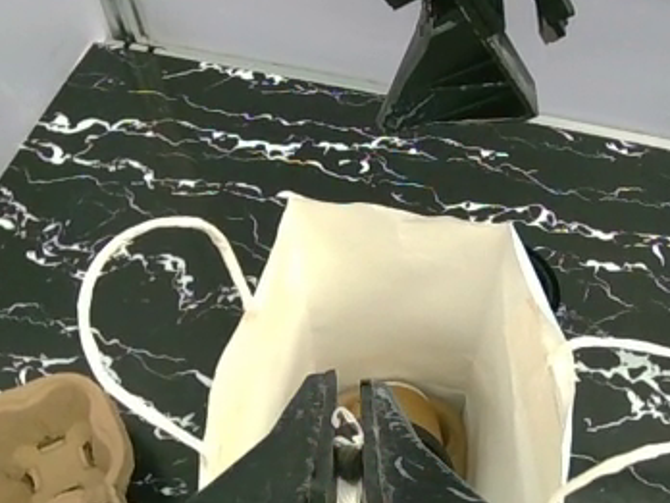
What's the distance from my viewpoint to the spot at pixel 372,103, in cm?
77.9 cm
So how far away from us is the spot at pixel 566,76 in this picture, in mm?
753 mm
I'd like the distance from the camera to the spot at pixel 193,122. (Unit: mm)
777 mm
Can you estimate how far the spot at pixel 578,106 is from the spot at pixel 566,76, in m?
0.034 m
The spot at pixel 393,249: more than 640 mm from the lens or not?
No
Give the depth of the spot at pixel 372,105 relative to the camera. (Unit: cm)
77.9 cm
